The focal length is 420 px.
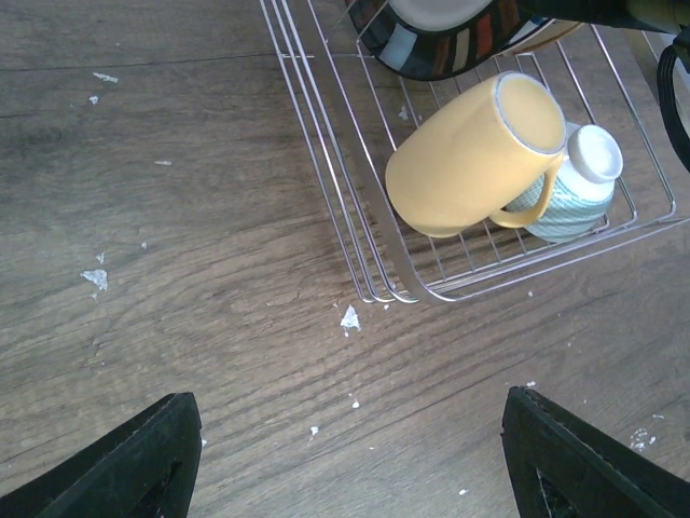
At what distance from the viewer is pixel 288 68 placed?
0.34 metres

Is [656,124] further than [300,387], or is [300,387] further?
[656,124]

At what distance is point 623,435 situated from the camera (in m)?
0.37

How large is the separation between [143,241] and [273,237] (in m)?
0.08

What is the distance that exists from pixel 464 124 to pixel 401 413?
0.20m

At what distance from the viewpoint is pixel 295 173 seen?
31.9 centimetres

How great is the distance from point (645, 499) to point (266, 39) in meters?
0.37

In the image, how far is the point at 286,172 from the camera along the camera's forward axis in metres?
0.32

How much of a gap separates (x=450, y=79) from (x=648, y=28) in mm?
263

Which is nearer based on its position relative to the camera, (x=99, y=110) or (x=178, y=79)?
(x=99, y=110)

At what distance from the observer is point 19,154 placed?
0.825 ft

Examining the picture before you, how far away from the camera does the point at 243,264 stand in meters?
0.28

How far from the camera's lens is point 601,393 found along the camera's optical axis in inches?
14.84

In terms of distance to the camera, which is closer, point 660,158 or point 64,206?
point 64,206

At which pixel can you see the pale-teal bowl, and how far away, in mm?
(577, 200), 333 mm

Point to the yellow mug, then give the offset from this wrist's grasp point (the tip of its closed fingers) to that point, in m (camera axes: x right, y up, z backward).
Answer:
[474, 157], offset (0.072, 0.096, -0.149)

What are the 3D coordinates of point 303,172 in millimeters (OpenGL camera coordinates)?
(-35, 69, -322)

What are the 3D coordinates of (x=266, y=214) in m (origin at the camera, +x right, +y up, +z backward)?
(-0.059, 0.035, -0.302)

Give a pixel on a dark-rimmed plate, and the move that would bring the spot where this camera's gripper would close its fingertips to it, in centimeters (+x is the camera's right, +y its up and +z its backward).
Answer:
[453,49], offset (7.9, 19.9, -22.7)

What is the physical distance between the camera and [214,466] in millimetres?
246
